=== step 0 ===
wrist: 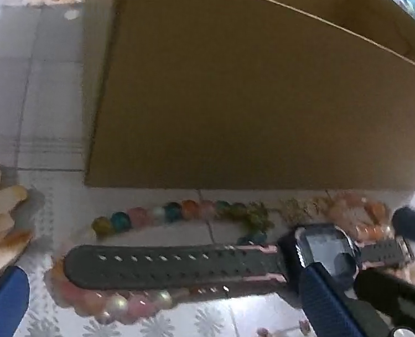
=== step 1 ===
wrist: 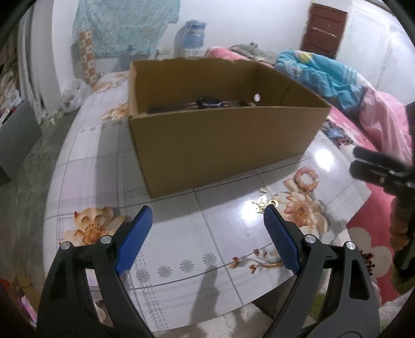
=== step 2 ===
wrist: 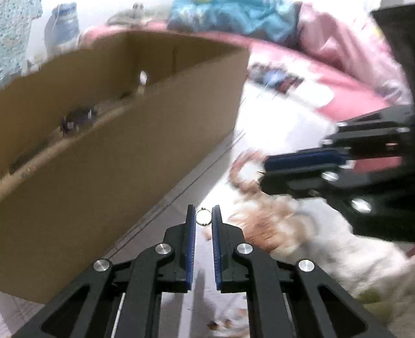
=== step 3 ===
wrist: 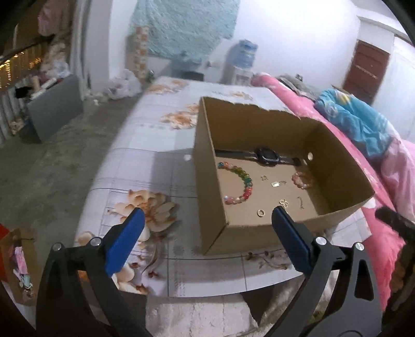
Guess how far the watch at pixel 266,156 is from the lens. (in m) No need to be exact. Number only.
0.32
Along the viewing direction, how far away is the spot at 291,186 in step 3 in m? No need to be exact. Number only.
0.29
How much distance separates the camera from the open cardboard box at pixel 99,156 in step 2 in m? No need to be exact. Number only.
0.09
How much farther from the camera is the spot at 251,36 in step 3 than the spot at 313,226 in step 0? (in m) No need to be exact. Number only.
1.34
